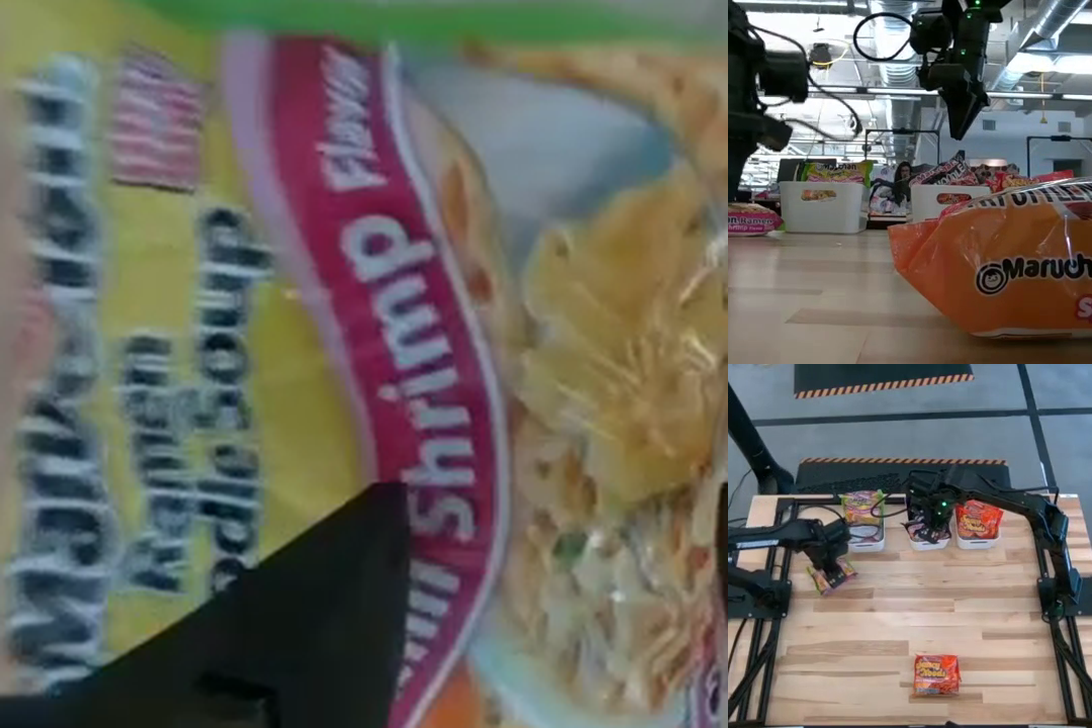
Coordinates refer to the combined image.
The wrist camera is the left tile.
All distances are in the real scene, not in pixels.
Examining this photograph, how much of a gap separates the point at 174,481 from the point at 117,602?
0.019 meters

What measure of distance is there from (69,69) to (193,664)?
0.073m

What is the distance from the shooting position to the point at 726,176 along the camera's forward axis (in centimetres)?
10.3

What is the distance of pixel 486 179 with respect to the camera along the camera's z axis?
10.1 centimetres

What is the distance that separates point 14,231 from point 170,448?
0.053m

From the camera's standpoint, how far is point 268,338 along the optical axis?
10.6cm

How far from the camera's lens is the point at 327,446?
109 mm

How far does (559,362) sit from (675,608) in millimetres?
41

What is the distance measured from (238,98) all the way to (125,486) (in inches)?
1.97

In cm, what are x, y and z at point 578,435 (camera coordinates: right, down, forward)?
(2.7, 0.9, 10.6)

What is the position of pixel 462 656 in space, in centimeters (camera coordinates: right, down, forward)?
(1.3, 3.9, 11.5)

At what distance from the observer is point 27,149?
0.356 ft

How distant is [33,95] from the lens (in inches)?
4.23

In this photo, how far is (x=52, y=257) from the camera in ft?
0.362

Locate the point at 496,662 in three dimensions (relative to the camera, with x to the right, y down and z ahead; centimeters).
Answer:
(1.8, 4.0, 11.5)

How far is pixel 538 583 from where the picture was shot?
0.112m

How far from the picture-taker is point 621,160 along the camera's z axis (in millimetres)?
102
